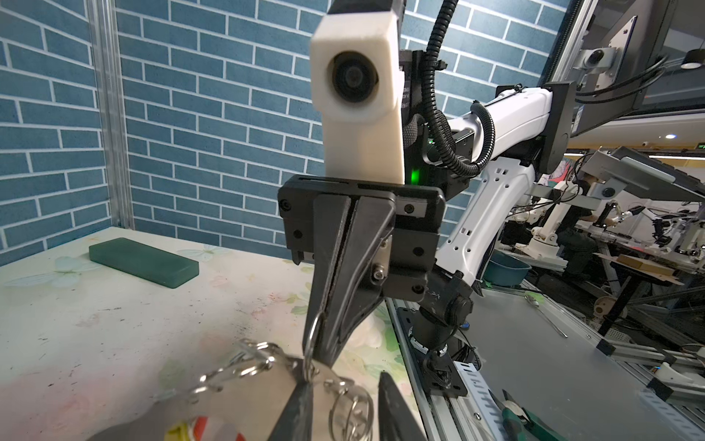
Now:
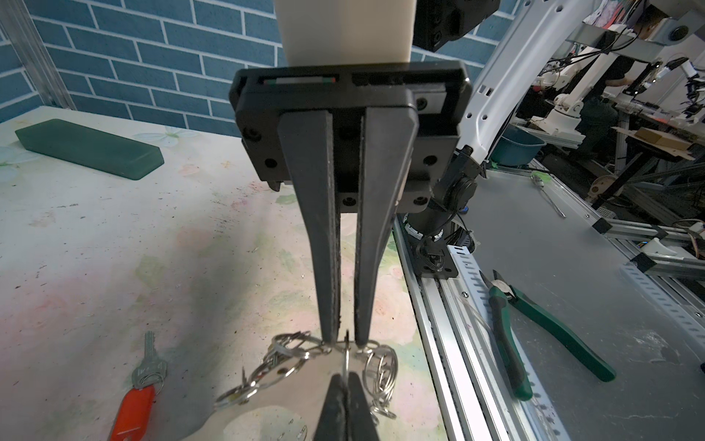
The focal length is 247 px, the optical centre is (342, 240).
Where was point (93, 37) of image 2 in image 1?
[168, 183]
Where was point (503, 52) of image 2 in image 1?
[472, 206]
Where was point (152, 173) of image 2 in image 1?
[187, 283]
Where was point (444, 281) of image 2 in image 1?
[454, 400]
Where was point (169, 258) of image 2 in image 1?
[189, 362]
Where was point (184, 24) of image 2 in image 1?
[237, 177]
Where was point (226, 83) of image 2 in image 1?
[259, 214]
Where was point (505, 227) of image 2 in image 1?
[508, 344]
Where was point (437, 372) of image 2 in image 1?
out of view
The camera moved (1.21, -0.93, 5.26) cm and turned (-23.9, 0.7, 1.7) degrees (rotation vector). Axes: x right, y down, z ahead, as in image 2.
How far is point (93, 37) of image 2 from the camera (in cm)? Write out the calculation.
Match in image 1: (168, 183)
Lens distortion: small, but non-square pixels can throw off triangulation
Depth by eye ≈ 48.6 cm
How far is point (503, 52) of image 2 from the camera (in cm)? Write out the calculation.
Match in image 1: (472, 206)
Lens distortion: small, but non-square pixels can throw off triangulation
Depth by eye ≈ 27.7 cm
